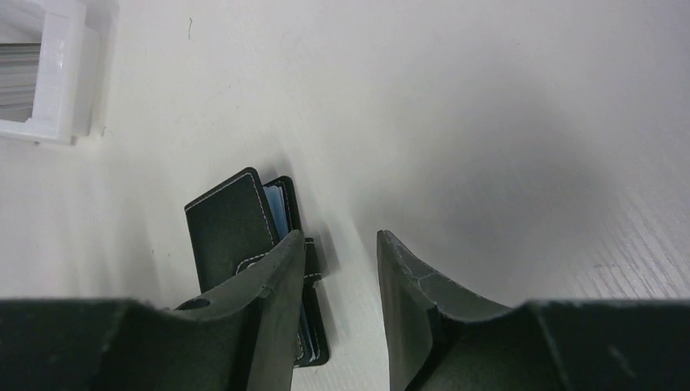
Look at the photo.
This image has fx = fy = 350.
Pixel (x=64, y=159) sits 353 mm from the camera.
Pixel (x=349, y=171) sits 182 mm from the camera.
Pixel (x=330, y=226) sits 185 mm from the camera.
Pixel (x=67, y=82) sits 297 mm from the camera.
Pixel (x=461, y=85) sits 156 mm from the camera.
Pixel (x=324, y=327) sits 184 mm from the camera.
